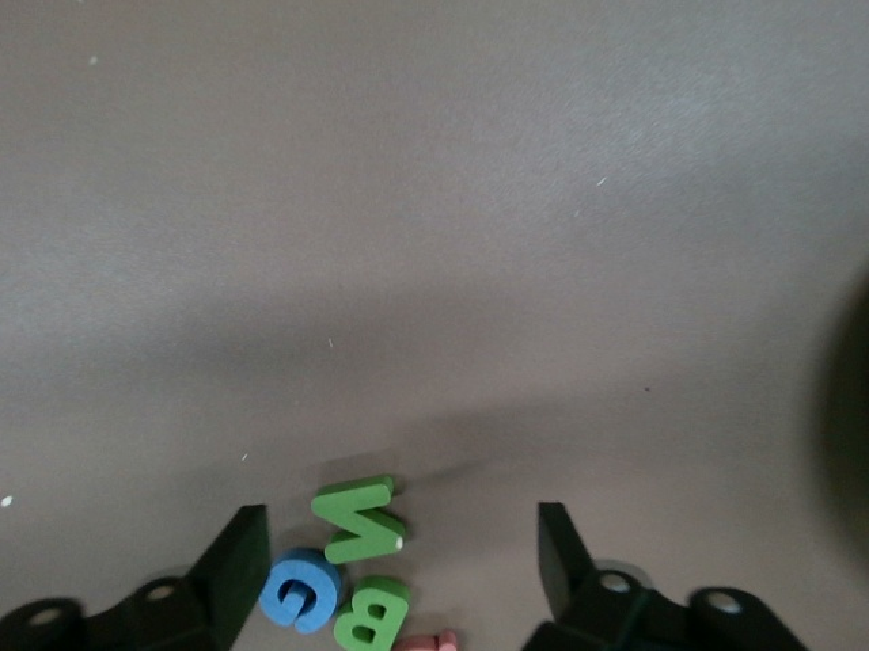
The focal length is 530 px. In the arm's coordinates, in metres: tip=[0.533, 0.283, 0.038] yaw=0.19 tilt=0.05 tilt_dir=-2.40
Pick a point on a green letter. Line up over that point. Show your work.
Green letter: pixel (372, 535)
Spot straight below the gripper: (414, 461)
Error right in the picture ≈ -0.017 m
Error up in the picture ≈ -0.028 m
Picture right, in the arm's axes = (cos(yaw), sin(yaw)) = (cos(0.19), sin(0.19)) = (0.982, 0.189)
Picture up, in the arm's axes = (-sin(yaw), cos(yaw)) = (-0.189, 0.982)
Move = error right × picture right + error up × picture up = -0.017 × (0.982, 0.189) + (-0.028) × (-0.189, 0.982) = (-0.011, -0.031) m
Goal = tip + move = (0.533, 0.283) + (-0.011, -0.031) = (0.522, 0.252) m
Distance to move = √((-0.011)² + (-0.031)²) = 0.033 m
Lined up to begin with (within 0.02 m)? 0.033 ≥ 0.02, so no
